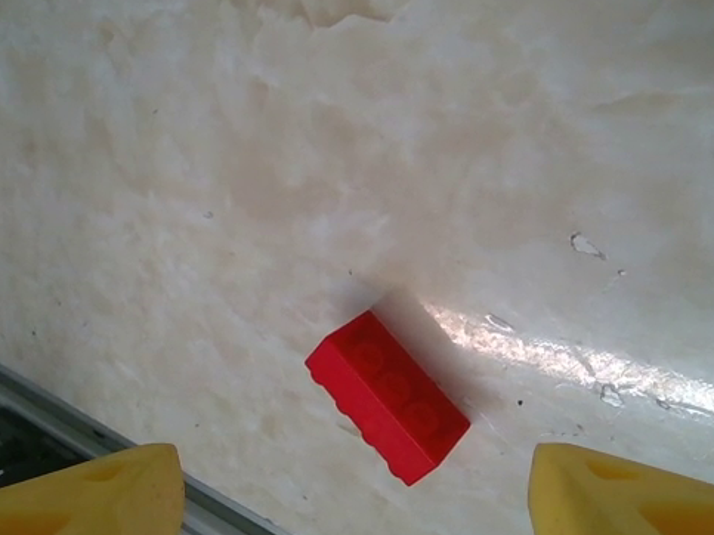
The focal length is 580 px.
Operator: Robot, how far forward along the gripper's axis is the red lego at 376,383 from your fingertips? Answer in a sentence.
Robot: Depth-wise, along the approach, the red lego at 376,383 lies in front of the fingers by 11.1 cm.
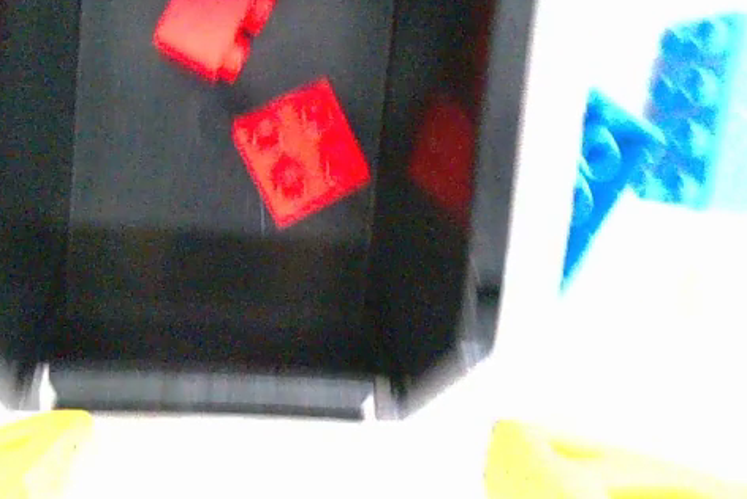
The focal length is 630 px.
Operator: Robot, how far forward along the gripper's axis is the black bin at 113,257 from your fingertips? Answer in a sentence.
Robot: Depth-wise, along the approach, the black bin at 113,257 lies in front of the fingers by 10.6 cm.
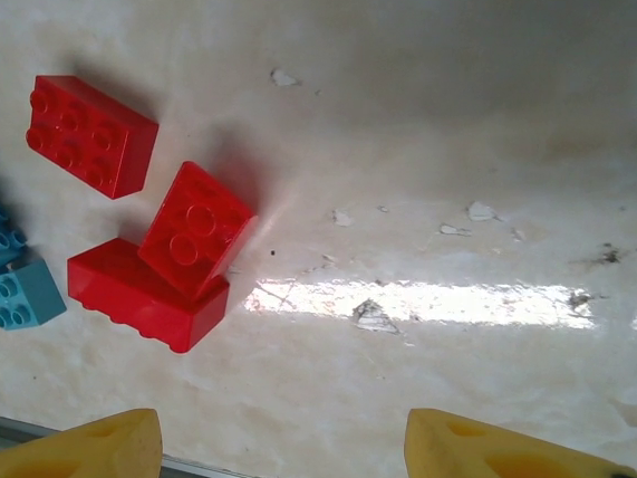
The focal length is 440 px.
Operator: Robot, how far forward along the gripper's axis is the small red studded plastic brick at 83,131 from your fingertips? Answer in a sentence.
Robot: Depth-wise, along the approach, the small red studded plastic brick at 83,131 lies in front of the fingers by 11.1 cm.
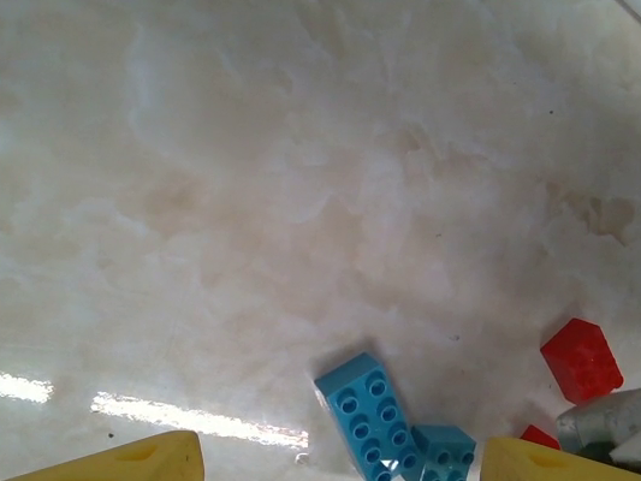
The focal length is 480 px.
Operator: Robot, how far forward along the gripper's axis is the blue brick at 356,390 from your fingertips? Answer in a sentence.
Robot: Depth-wise, along the approach, the blue brick at 356,390 lies in front of the fingers by 11.4 cm.
